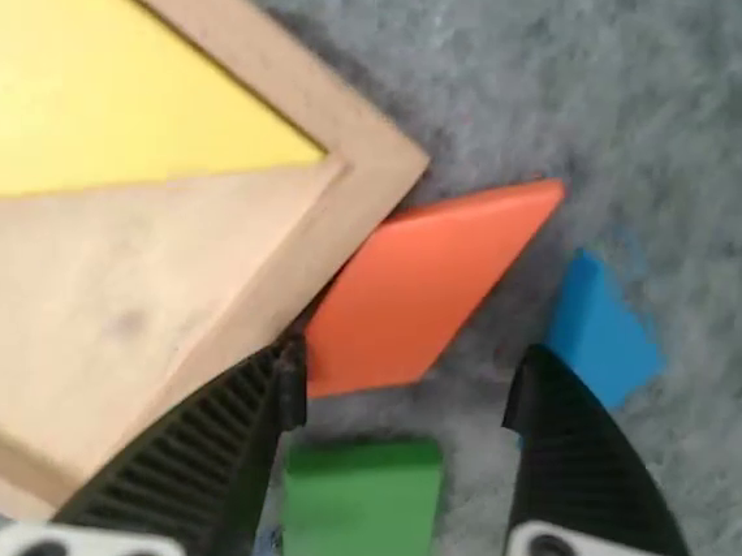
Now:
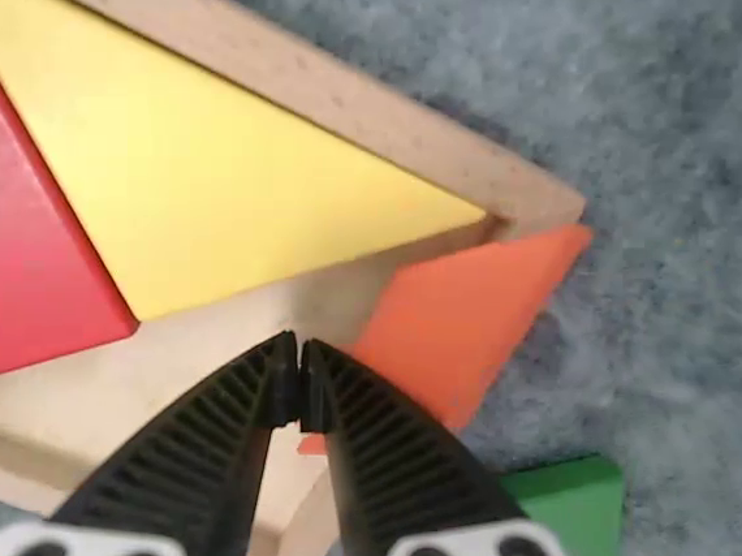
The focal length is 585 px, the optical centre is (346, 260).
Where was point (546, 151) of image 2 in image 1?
[402, 102]
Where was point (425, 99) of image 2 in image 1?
[282, 17]
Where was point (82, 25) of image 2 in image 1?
out of view
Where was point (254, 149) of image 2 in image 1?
[79, 26]
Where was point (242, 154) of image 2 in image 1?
[65, 29]
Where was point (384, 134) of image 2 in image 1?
[225, 39]
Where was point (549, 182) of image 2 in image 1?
[393, 127]
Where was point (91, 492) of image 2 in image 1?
on the gripper
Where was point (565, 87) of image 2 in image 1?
[426, 37]
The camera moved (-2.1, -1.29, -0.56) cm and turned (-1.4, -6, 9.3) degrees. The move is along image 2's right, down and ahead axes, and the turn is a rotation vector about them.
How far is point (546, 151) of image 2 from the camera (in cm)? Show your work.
In image 1: (402, 102)
Lens distortion: small
Without the rotation = (402, 102) rotated by (1.4, 6, -9.3) degrees = (437, 72)
Disparity in x = 437 - 546 = -109 px
Pixels from centre = 437 - 346 = 91 px
Depth = (focal length * move right - pixels from centre * move ahead) / disparity = (585 * (-2.1) - 91 * (-0.56)) / (-109) = (-1228.5 - (-50.96)) / (-109) = -1177.54 / (-109) = 10.8 cm
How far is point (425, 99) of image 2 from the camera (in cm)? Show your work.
In image 1: (282, 17)
Lens distortion: small
Without the rotation = (282, 17) rotated by (1.4, 6, -9.3) degrees = (303, 11)
Disparity in x = 303 - 425 = -122 px
Pixels from centre = 303 - 346 = -43 px
Depth = (focal length * move right - pixels from centre * move ahead) / disparity = (585 * (-2.1) - (-43) * (-0.56)) / (-122) = (-1228.5 - 24.08) / (-122) = -1252.58 / (-122) = 10.3 cm
